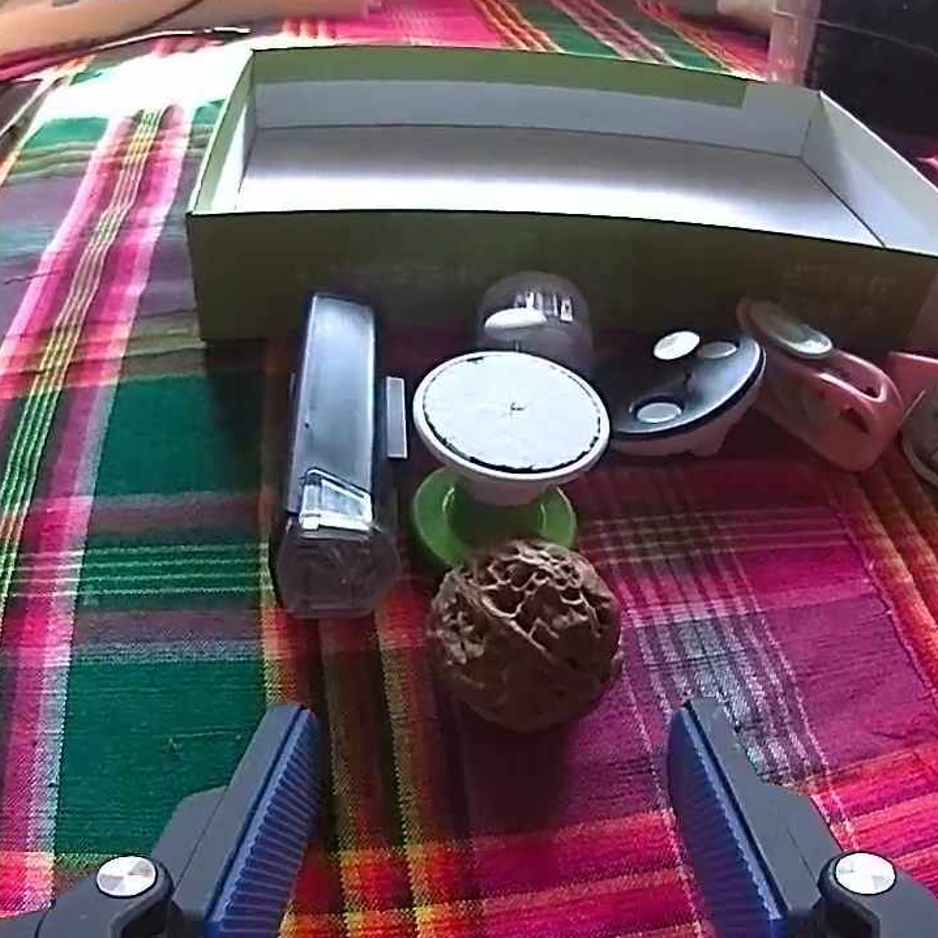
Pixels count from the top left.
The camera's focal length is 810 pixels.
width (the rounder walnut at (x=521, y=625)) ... 2.9 centimetres.
